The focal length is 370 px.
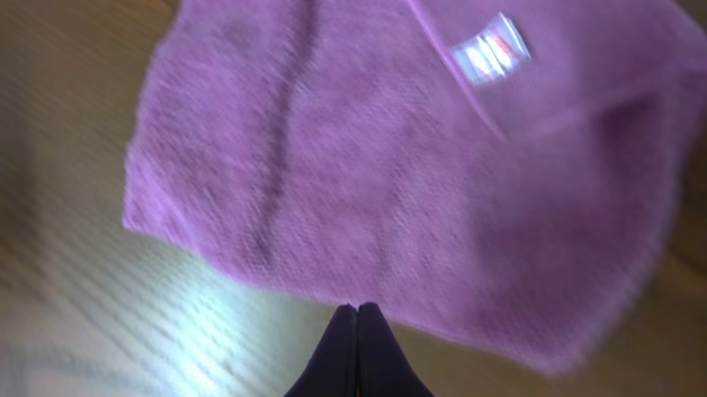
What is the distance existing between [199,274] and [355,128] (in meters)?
0.12

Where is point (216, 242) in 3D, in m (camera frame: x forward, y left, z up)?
(0.201, 0.075, -0.024)

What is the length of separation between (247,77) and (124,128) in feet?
0.26

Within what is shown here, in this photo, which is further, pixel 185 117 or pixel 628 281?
pixel 185 117

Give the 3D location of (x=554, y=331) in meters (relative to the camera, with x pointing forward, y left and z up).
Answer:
(0.183, -0.101, -0.067)

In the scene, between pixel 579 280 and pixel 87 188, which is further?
pixel 87 188

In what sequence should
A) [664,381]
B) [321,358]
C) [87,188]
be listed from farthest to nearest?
[87,188], [664,381], [321,358]

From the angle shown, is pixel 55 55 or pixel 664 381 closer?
pixel 664 381

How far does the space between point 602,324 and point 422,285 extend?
0.299 feet

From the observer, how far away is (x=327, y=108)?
200 millimetres

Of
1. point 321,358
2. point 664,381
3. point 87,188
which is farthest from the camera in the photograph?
point 87,188

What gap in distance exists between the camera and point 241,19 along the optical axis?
206mm

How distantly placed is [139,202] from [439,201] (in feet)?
0.55

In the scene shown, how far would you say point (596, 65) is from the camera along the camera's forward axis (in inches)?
7.43

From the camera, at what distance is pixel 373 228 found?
0.19m

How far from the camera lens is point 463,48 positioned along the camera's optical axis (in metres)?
0.20

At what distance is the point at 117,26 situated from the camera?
21.4 centimetres

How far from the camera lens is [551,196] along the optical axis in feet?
0.61

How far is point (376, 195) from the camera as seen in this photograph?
19.5 cm

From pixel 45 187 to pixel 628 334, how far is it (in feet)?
1.08

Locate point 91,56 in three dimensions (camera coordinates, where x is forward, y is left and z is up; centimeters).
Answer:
(21.4, 15.5, 8.4)

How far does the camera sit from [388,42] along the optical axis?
0.652 ft

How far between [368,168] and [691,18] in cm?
18.1
